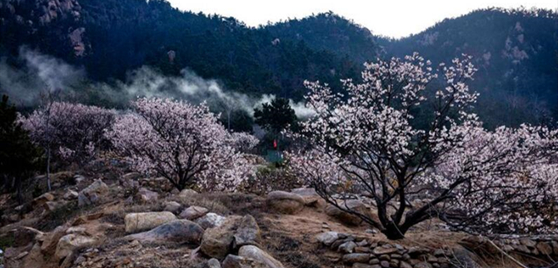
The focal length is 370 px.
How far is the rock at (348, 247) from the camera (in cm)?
754.7
